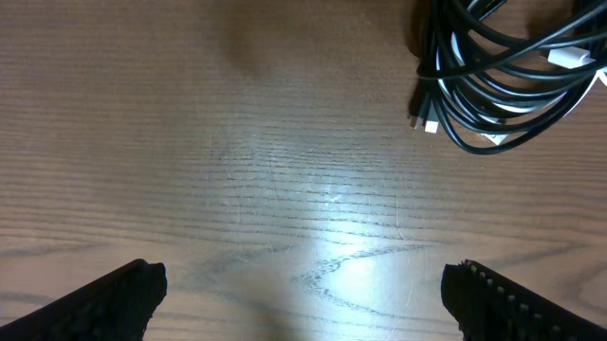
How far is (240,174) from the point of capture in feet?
0.705

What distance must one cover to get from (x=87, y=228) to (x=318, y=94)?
0.202 meters

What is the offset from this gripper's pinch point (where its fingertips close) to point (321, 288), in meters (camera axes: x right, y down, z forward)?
(0.014, 0.061, 0.153)

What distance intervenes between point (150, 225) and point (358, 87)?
0.181 metres

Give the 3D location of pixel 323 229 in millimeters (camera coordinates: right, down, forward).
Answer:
(13, 44, 229)

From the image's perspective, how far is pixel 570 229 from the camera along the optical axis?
8.85 inches

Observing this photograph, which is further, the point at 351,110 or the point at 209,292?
the point at 209,292

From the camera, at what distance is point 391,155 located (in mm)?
208

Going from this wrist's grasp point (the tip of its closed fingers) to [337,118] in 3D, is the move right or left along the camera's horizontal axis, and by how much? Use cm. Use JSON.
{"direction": "right", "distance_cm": 2.1}

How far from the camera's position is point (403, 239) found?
0.231 metres

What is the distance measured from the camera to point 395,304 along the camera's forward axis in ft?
0.829

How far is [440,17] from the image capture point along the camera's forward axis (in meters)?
0.160

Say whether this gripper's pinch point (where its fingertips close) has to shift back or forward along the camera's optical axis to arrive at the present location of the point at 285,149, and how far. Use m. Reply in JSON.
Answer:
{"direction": "forward", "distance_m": 0.113}

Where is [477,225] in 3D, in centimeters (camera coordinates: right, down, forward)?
(12.6, 4.0, 22.5)

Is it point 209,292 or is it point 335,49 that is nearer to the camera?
point 335,49

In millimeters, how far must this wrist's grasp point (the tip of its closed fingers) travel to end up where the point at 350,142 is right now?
126

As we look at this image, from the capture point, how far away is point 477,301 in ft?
0.276

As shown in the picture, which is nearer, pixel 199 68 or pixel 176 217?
pixel 199 68

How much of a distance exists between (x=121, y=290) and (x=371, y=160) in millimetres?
164

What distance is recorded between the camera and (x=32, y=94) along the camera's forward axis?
0.198m

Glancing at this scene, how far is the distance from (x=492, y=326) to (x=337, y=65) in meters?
0.154

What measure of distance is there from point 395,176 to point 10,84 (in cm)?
25.9

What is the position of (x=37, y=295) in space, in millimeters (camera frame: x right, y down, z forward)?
(-227, 105, 257)

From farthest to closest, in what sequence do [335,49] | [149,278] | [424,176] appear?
1. [424,176]
2. [335,49]
3. [149,278]

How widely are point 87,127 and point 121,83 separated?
41 mm

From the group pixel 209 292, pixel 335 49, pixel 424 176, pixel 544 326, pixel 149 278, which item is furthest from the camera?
pixel 209 292

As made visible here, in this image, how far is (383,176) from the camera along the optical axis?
213 millimetres
